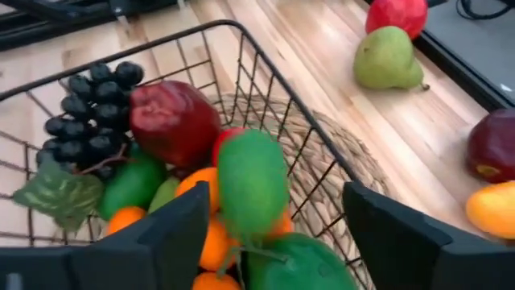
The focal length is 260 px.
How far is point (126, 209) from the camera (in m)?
0.210
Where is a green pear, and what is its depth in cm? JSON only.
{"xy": [251, 181], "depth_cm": 15.0}
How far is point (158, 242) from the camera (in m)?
0.060
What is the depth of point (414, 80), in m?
0.345
